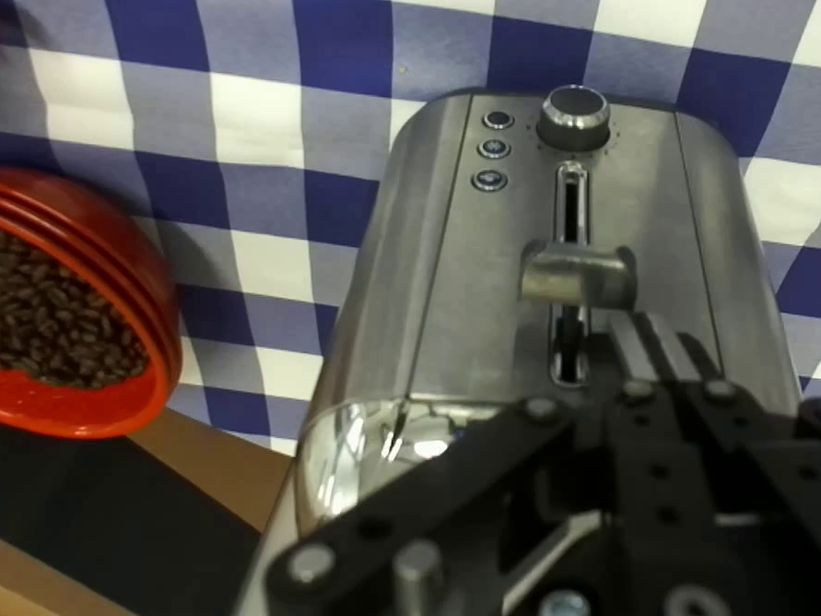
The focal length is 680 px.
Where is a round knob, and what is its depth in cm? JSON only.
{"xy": [572, 121], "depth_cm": 23.6}
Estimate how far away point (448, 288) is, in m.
0.199
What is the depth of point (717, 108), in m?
0.286
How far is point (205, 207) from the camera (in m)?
0.345
